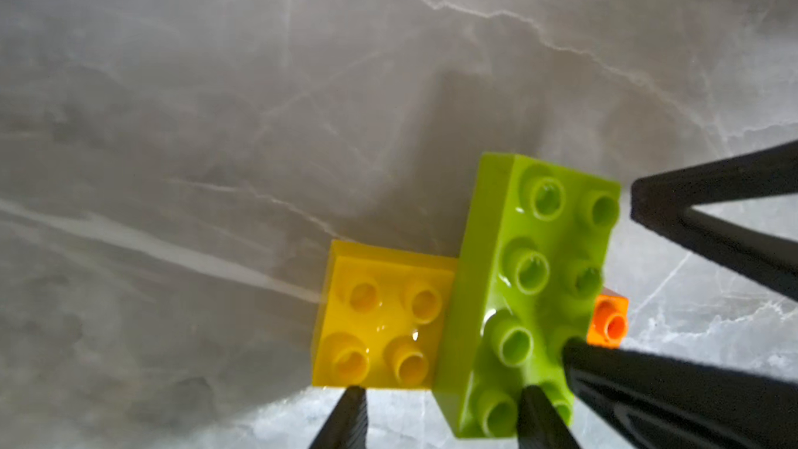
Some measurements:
Prompt: Is the lime lego brick at (545, 213) right of the gripper or left of it?
A: left B: right
Response: B

Prompt: Quick check: fingertips to the lime lego brick at (545, 213), along the approach axis, how far?
Response: 1.5 centimetres

